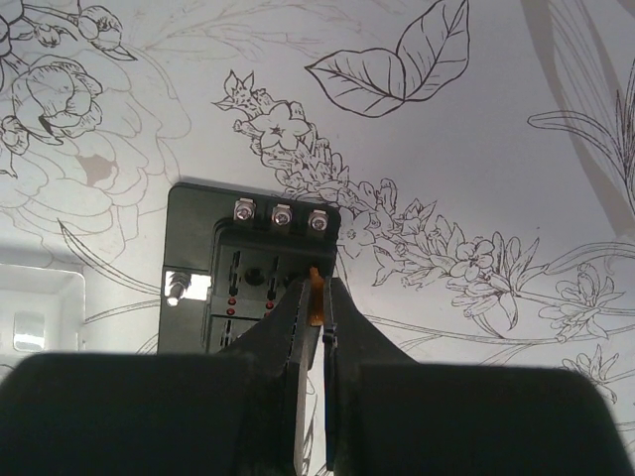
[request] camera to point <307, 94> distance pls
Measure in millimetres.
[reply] 151 mm or so.
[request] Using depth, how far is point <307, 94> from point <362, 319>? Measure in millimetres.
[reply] Approximately 93 mm.
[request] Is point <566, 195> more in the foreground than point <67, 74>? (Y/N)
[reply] N
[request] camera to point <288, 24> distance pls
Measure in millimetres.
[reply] 142 mm, roughly.
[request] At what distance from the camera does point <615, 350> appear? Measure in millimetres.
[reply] It's about 217 mm away.
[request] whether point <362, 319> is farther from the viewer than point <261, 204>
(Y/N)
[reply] N
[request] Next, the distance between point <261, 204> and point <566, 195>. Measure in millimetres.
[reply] 140 mm
